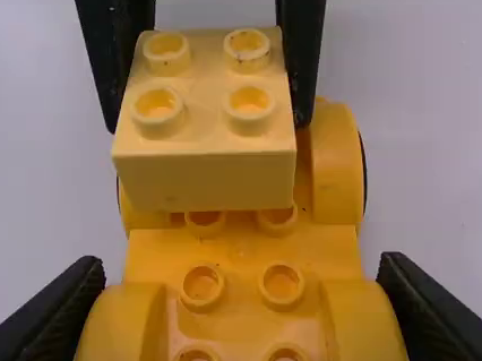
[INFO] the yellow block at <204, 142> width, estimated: 31 mm.
